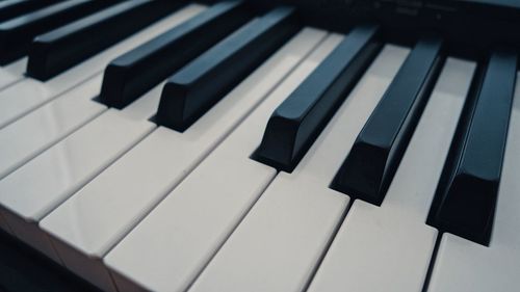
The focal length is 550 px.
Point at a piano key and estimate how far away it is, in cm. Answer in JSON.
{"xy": [158, 167], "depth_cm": 18.0}
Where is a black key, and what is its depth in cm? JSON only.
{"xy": [477, 155], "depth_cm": 16.0}
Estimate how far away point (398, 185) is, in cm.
17.0
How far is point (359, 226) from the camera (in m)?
0.159
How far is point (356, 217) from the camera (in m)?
0.161
